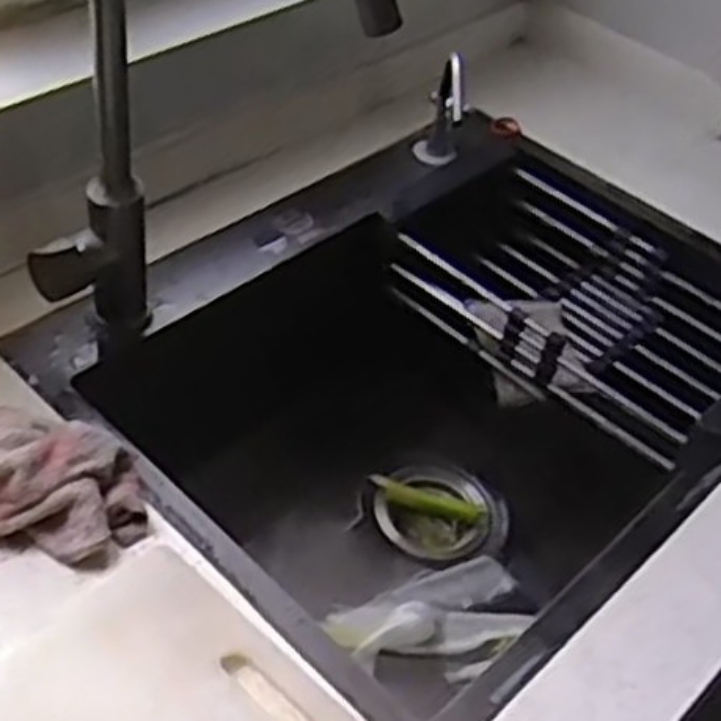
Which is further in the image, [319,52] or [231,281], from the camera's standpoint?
[319,52]

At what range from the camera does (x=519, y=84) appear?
1456mm

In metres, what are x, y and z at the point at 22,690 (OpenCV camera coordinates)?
(-0.200, 0.195, 0.630)

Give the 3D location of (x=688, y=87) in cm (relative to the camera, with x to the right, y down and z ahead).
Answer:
(39.5, -33.0, 129.5)

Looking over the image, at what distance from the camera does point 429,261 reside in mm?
1063

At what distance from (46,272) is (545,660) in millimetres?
457

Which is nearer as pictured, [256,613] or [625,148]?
[256,613]

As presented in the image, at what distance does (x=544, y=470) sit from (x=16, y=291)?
754 mm

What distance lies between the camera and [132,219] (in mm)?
811

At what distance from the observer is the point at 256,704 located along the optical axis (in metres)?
0.646

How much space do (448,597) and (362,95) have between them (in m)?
0.551

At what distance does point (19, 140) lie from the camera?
35.34 inches

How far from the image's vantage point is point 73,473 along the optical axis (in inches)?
28.18

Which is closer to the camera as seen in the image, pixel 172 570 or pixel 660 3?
pixel 172 570

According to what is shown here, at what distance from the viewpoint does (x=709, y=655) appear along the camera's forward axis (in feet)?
2.442

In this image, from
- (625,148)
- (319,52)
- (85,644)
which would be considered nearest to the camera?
(85,644)

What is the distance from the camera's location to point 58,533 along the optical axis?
71.0cm

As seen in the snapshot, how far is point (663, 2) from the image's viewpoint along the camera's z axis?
4.080ft

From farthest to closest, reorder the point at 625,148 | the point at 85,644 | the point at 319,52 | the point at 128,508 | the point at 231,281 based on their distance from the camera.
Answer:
1. the point at 625,148
2. the point at 319,52
3. the point at 231,281
4. the point at 128,508
5. the point at 85,644

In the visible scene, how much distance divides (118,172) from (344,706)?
408 mm

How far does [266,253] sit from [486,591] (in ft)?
1.254

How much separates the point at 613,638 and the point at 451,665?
244 mm

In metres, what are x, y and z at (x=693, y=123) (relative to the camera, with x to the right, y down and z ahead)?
(0.408, -0.292, 1.323)
